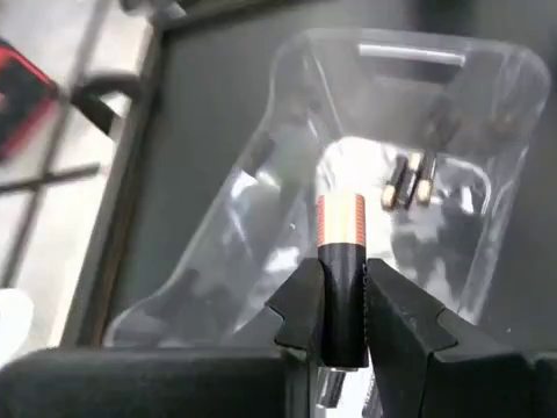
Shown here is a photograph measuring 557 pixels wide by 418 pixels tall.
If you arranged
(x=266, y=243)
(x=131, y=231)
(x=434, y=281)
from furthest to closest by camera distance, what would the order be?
1. (x=131, y=231)
2. (x=266, y=243)
3. (x=434, y=281)

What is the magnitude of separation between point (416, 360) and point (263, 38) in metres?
0.44

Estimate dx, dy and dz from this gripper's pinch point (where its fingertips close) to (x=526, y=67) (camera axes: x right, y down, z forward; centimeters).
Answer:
(11.7, -9.8, 8.7)

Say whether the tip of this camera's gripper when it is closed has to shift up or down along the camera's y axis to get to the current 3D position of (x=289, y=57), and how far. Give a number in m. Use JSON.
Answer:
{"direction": "up", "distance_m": 0.127}

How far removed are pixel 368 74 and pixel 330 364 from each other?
0.23 m

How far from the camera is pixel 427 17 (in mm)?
368

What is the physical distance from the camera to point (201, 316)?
0.27 meters

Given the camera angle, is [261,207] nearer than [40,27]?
Yes

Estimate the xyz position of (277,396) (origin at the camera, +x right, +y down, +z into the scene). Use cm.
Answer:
(0.0, 1.8, 3.5)

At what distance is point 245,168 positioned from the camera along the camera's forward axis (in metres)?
0.26

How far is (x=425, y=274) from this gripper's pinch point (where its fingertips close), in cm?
17.6

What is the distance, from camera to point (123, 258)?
0.37 m

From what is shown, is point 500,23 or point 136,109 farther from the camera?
point 136,109

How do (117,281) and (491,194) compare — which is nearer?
(491,194)

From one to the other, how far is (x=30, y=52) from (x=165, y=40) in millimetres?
2060

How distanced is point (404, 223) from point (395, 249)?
0.072 feet

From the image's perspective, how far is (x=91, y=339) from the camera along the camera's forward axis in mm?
322

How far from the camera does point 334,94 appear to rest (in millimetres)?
298

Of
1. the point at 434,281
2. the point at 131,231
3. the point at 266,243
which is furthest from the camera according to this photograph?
the point at 131,231

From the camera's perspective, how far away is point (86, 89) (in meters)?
0.45

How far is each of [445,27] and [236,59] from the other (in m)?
0.23

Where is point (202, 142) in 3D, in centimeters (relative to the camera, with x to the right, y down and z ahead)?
(-7.8, -6.9, 39.9)

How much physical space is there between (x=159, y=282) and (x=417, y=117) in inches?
10.09

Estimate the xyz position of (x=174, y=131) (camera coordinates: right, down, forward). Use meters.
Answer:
(-0.112, -0.084, 0.421)

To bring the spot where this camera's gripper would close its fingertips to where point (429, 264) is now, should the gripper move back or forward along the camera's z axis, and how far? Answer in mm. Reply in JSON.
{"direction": "forward", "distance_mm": 153}

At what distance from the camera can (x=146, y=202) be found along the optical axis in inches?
15.27

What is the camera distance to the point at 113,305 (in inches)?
13.54
